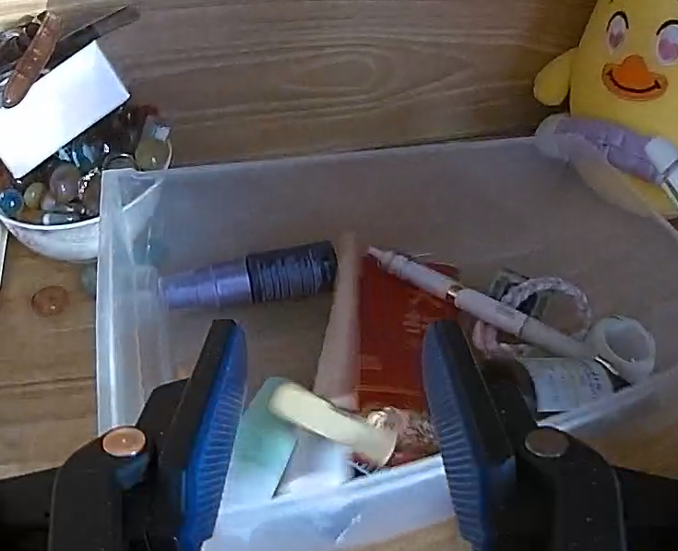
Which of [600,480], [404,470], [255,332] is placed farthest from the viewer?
[255,332]

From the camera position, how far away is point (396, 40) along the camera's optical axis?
356 millimetres

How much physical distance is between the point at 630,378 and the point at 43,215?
284mm

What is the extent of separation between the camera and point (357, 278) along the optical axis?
274mm

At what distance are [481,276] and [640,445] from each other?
13.3 centimetres

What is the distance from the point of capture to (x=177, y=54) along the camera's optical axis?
1.029 feet

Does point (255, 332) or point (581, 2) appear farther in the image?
point (581, 2)

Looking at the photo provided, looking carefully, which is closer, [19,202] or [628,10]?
[19,202]

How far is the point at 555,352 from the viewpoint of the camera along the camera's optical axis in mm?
247

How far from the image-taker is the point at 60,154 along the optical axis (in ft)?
0.852

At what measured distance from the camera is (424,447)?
0.205 metres

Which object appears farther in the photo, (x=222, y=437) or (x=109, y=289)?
(x=109, y=289)

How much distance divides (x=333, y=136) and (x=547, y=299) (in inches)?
7.45

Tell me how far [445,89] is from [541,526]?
0.372m

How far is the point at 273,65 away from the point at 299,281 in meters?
0.152

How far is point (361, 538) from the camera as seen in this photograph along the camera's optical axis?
0.662 feet

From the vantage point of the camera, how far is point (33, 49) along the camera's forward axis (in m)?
0.218

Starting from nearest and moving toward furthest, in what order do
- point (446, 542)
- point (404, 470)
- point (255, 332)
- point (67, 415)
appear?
point (404, 470), point (446, 542), point (67, 415), point (255, 332)

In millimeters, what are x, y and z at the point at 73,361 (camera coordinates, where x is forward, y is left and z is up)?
(255, 129, -45)

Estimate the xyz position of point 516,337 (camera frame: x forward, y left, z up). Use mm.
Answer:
(261, -84, -31)

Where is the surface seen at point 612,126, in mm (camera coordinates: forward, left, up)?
(312, -169, 87)

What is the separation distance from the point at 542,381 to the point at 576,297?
4.25 inches

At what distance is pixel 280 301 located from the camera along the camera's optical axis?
0.961 ft
